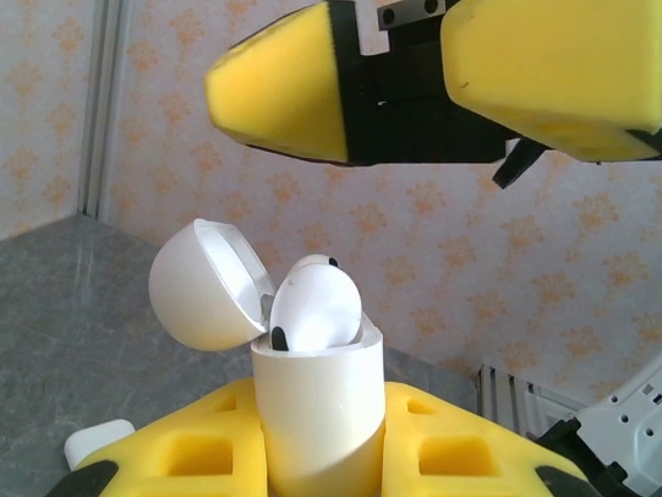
range to the spot at pixel (174, 27): 71.7 cm
the spot at pixel (528, 173) camera depth: 65.1 cm
the spot at pixel (213, 407) z-depth: 7.7 cm
the spot at pixel (613, 460) depth (from camera): 38.5 cm
the spot at pixel (636, 212) observed depth: 63.2 cm
the spot at pixel (215, 413) vs the spot at pixel (382, 77) farther: the spot at pixel (382, 77)
the spot at pixel (636, 212) → the spot at pixel (215, 413) length: 69.9 cm
